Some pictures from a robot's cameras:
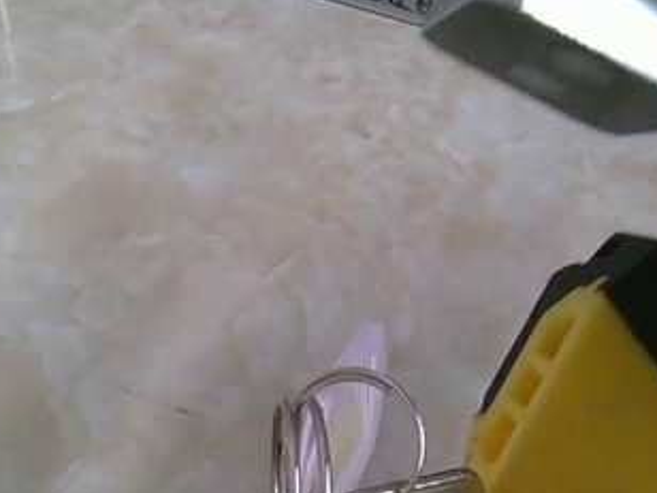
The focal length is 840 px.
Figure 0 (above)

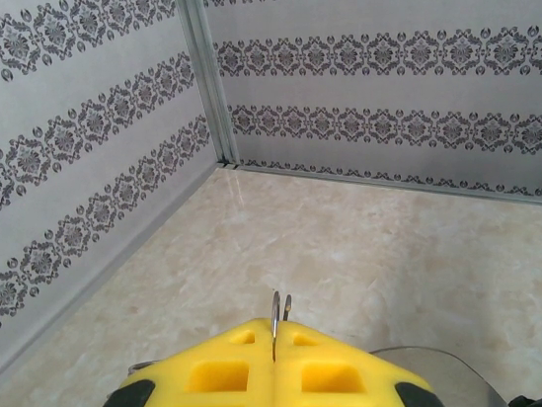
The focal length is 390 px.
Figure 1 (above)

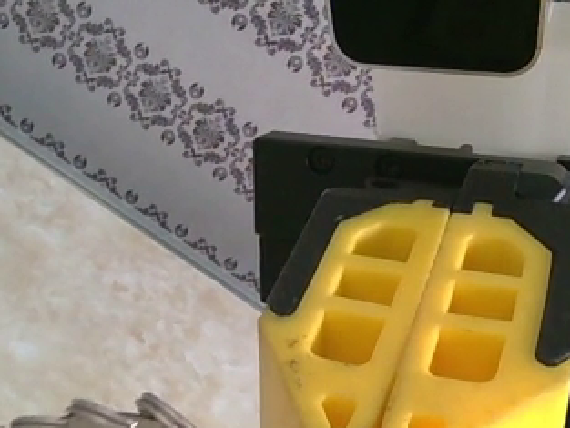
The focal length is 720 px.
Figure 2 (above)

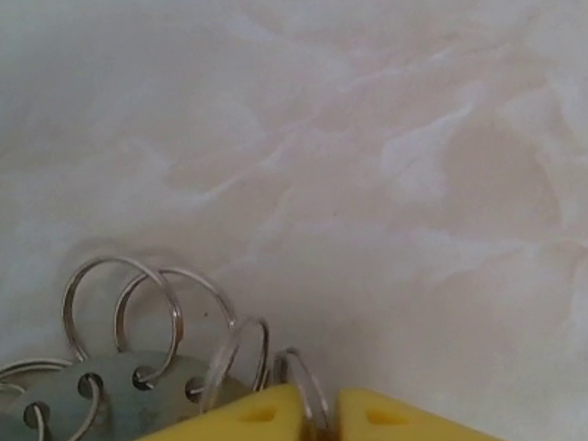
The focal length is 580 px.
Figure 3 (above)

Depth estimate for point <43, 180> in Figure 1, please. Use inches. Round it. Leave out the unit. 21
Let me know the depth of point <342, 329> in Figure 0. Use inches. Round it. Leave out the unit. 14
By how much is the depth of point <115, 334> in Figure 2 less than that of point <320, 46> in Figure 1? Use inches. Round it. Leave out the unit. 6
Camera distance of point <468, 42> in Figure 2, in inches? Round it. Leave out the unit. 5
